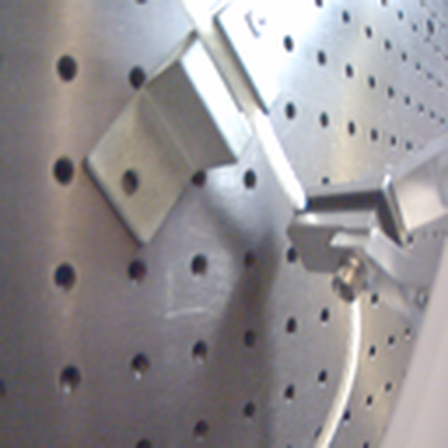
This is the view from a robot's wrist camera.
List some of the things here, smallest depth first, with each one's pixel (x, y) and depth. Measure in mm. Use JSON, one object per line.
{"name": "metal plate", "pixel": [246, 29], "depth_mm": 114}
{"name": "white cable", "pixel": [264, 131], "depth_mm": 129}
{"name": "metal plate", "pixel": [211, 334], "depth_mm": 142}

